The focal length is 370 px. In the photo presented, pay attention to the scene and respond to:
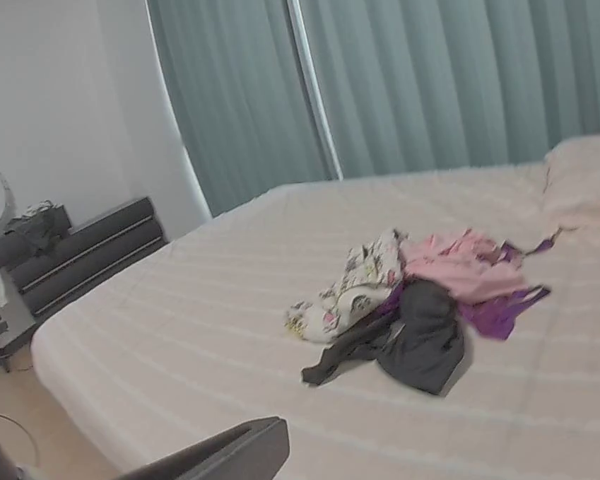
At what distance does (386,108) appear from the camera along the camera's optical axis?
1.908 m

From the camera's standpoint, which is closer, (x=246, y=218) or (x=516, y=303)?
(x=516, y=303)

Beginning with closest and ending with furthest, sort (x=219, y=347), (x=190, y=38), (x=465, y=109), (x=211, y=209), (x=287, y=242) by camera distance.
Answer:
(x=219, y=347) < (x=287, y=242) < (x=465, y=109) < (x=190, y=38) < (x=211, y=209)

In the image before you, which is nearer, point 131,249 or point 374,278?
point 374,278

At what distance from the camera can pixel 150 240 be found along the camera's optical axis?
311.5cm

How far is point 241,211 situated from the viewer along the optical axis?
6.476ft

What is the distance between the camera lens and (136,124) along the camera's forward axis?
9.833ft

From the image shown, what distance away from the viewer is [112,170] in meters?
3.084

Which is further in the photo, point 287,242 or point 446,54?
point 446,54

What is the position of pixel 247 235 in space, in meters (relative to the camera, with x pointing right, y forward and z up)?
(-0.206, 1.506, 0.019)

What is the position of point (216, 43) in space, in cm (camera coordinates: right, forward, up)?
(-66.6, 253.9, 135.8)

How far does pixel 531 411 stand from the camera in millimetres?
353

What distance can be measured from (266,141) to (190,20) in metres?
1.133

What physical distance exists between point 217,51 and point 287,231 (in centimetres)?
184.7

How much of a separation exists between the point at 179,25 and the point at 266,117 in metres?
1.126

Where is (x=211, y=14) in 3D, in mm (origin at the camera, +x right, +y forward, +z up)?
(-720, 2461, 1545)

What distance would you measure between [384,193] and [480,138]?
0.659 metres

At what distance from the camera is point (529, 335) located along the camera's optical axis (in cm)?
46.3

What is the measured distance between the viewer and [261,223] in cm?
160.2

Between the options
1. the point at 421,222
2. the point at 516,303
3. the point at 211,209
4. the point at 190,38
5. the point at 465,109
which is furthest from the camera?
the point at 211,209

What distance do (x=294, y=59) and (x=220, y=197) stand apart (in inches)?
57.57

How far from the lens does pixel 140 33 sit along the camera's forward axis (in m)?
2.903

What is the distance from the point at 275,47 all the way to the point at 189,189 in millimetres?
1558
